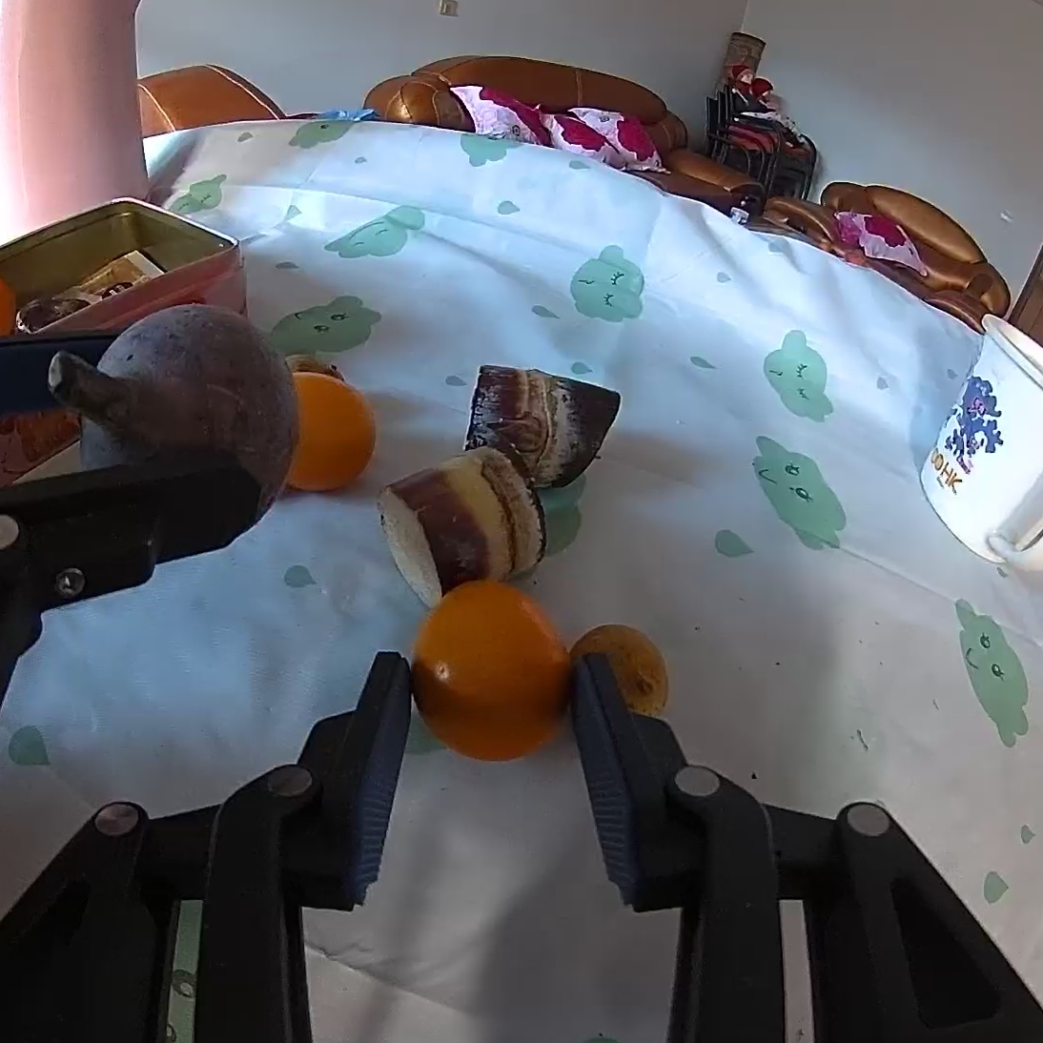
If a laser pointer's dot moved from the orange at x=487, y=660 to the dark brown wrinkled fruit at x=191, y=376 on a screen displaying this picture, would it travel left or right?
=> left
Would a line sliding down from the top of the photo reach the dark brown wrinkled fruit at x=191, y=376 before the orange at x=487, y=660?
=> yes
